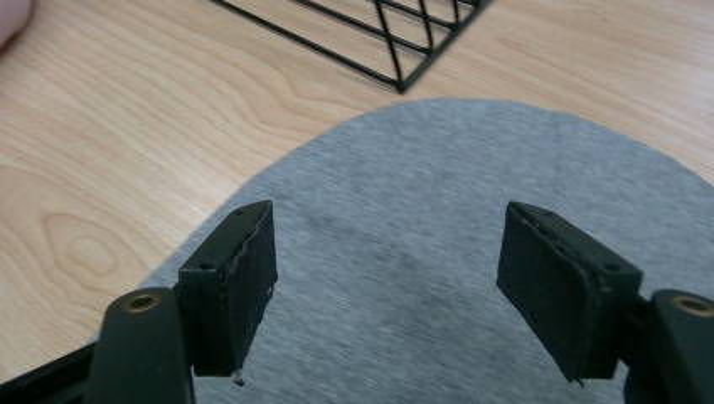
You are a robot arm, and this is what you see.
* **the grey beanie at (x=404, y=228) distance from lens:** 154 millimetres
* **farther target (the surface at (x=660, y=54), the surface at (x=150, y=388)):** the surface at (x=660, y=54)
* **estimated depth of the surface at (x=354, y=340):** 131 millimetres
